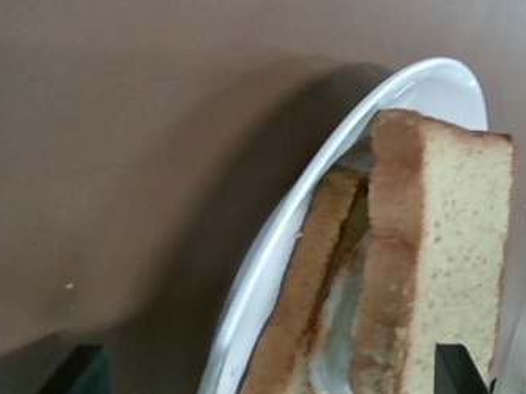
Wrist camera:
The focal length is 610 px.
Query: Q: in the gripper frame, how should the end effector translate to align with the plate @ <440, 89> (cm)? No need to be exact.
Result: 6cm right, then 7cm up
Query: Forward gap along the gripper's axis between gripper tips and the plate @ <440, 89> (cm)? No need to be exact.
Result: 9cm
